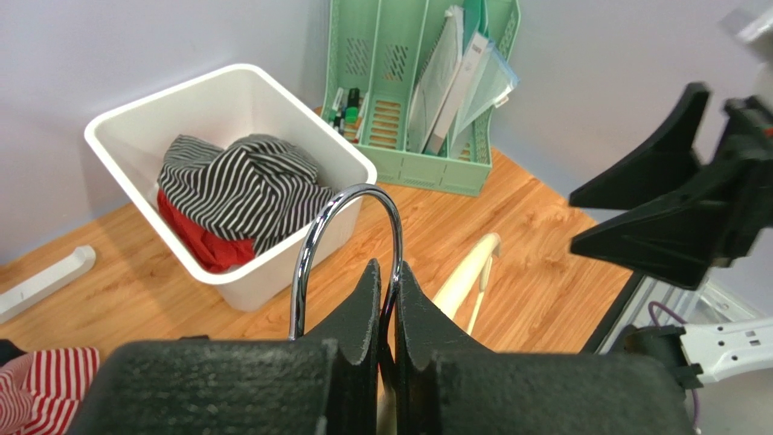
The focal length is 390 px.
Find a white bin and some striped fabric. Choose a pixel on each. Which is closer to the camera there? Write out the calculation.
White bin: at (232, 103), depth ≈ 69.1 cm
Striped fabric: at (245, 191), depth ≈ 49.8 cm
Comparison: 49.8 < 69.1
Answer: striped fabric
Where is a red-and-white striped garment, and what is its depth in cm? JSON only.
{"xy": [46, 378], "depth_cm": 45.8}
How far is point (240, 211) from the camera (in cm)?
50.2
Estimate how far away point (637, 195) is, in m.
0.309
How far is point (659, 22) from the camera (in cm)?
57.6
